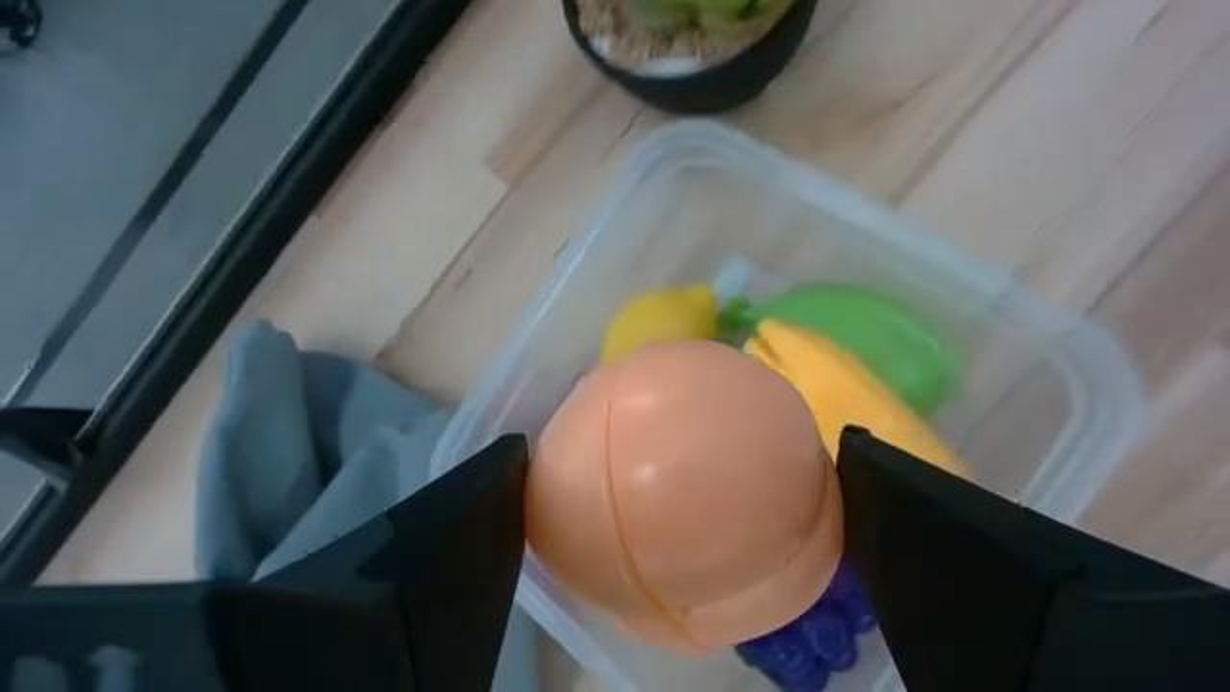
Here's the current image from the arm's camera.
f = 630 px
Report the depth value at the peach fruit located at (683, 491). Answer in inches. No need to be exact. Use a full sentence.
Measured from the camera, the peach fruit located at (683, 491) is 3 in away.

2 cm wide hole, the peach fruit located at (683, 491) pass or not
no

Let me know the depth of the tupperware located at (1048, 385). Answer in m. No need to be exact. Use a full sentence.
The tupperware located at (1048, 385) sits 0.23 m from the camera.

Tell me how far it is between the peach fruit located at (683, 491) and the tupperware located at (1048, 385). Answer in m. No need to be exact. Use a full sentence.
The segment joining the peach fruit located at (683, 491) and the tupperware located at (1048, 385) has a length of 0.20 m.

